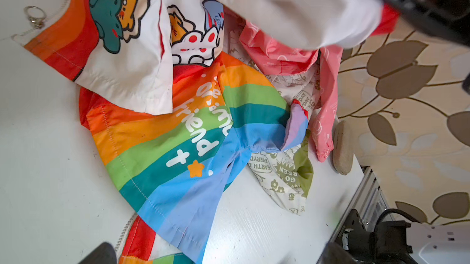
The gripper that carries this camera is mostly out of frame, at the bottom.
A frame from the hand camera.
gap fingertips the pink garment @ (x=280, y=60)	43 cm.
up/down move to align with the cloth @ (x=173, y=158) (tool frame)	Down 8 cm.
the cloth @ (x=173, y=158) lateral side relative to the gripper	Left.
